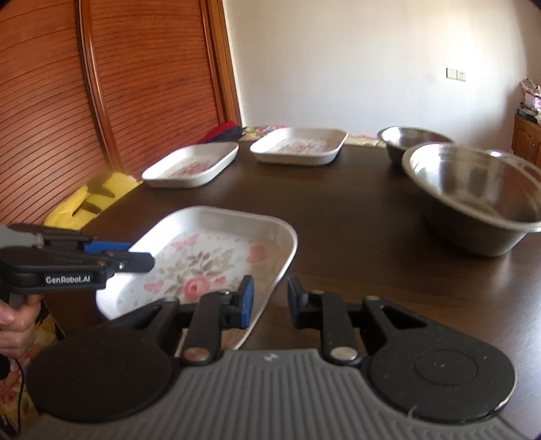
(1) is the spot at pixel <382, 321> nearer to camera compared to the white floral plate near <209, 250>
Reply YES or NO.
Solution: YES
(2) Distance from the slatted wooden wall near <136, 102> to the white floral plate near <209, 250>?
Solution: 92 centimeters
(3) what is distance of the slatted wooden wall near <136, 102> to the camera
Solution: 80 centimeters
(4) What distance is the spot at pixel <330, 188> from the camera at?
Solution: 30 centimeters
(5) If I'm looking through this camera, how far away is the spot at pixel <460, 290>?
Solution: 15 centimeters
(6) From the viewpoint of this shot, is the spot at pixel <144, 108> under 140 centimeters away? Reply YES or NO.
Solution: YES
(7) Could you estimate how far the spot at pixel <237, 121> is from the camera?
Solution: 222 centimeters
